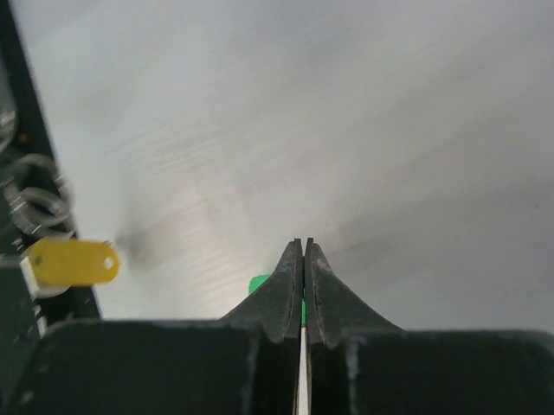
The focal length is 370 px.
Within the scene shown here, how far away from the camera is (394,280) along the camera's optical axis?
0.176 metres

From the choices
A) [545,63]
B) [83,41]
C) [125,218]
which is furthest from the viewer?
[83,41]

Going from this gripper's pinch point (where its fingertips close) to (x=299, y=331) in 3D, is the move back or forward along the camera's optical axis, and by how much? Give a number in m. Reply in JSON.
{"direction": "back", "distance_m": 0.079}

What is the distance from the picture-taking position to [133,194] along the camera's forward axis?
222 millimetres

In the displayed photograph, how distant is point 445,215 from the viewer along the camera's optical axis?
6.78 inches

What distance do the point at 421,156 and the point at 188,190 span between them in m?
0.125

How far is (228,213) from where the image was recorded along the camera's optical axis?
204 mm

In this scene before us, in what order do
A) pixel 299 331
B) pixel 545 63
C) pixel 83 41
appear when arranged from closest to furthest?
1. pixel 299 331
2. pixel 545 63
3. pixel 83 41

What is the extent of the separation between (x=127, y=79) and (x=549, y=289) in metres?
0.252

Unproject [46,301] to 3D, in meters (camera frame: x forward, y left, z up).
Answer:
(0.230, 0.135, -0.055)

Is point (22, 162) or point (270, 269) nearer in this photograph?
point (270, 269)

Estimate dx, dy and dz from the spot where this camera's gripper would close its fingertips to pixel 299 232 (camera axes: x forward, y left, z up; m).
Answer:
(0.043, -0.001, 0.004)

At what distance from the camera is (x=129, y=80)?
231 millimetres

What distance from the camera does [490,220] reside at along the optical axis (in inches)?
6.56

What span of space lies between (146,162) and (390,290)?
152 mm

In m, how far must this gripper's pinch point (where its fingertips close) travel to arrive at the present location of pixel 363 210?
0.050

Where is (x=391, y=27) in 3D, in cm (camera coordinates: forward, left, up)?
(18.9, -6.0, 9.4)

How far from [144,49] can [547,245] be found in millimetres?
242

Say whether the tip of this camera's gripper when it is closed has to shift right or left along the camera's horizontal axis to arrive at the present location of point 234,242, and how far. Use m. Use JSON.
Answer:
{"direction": "left", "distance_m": 0.033}

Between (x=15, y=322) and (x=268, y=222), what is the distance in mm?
165

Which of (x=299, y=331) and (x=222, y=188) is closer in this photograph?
(x=299, y=331)

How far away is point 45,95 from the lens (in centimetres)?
24.9

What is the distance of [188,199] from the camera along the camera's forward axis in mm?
212

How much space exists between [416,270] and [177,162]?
141 millimetres

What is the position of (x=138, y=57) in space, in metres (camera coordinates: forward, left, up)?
(0.231, 0.083, 0.090)

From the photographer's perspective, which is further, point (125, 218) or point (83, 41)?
point (83, 41)

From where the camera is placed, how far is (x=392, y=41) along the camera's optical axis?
0.188 m
